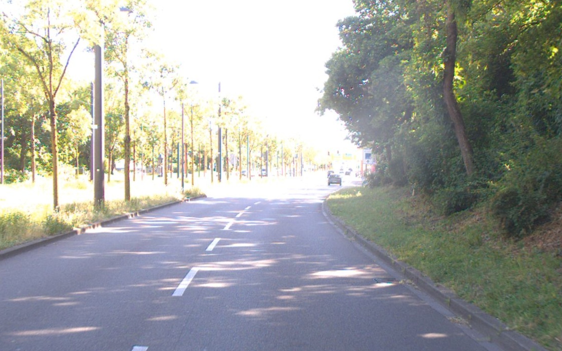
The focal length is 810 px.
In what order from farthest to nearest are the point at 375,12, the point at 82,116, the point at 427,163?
the point at 82,116, the point at 375,12, the point at 427,163

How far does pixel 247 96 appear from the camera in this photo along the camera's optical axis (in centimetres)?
7112

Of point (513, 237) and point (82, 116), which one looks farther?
point (82, 116)

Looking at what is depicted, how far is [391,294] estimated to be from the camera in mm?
10687

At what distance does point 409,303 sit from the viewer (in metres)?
9.85

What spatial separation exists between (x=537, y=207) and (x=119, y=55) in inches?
808

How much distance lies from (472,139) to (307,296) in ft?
32.1

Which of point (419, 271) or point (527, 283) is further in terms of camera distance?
point (419, 271)

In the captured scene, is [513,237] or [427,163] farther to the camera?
[427,163]

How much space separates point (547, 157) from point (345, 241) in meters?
5.47

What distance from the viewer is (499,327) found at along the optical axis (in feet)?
25.8

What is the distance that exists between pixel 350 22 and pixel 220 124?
22.6 meters

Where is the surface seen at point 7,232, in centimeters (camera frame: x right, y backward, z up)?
(-524, -1558, -104)

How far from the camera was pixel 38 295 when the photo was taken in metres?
9.97

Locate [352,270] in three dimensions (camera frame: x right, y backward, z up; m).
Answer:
(1.17, -13.33, -1.47)

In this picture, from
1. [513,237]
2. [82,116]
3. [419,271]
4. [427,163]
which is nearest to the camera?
[419,271]

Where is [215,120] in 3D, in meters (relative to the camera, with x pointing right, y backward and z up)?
(-4.86, -60.19, 3.89)

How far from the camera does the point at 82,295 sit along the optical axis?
10.2m

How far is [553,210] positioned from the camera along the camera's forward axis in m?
13.6

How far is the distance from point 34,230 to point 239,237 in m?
5.02

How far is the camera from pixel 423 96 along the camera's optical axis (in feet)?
62.3

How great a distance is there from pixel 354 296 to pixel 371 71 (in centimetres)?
2767

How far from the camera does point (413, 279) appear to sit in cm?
1202
